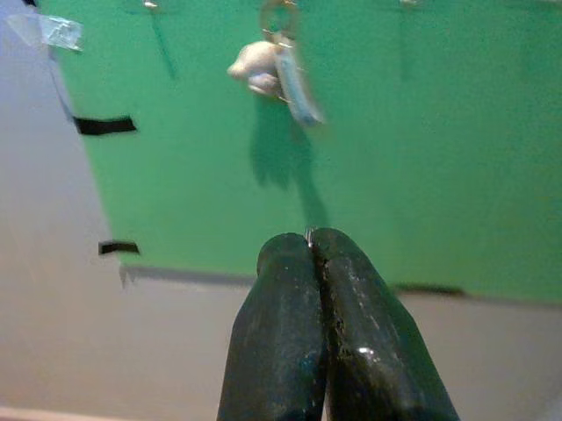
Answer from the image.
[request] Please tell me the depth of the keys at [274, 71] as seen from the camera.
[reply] about 8.7 inches
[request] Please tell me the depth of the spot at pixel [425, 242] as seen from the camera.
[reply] about 12.1 inches
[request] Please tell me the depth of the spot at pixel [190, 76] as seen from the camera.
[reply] about 10.3 inches
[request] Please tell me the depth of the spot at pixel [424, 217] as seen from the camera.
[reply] about 11.5 inches
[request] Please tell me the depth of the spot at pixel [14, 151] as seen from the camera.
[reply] about 12.9 inches
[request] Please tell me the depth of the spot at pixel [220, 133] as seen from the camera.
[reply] about 11.1 inches
